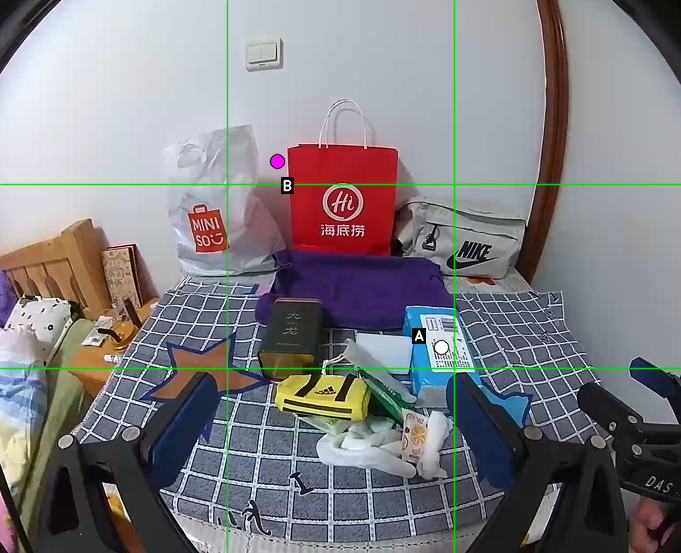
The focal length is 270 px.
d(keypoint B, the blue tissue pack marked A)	55.8 cm
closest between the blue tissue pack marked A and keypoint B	the blue tissue pack marked A
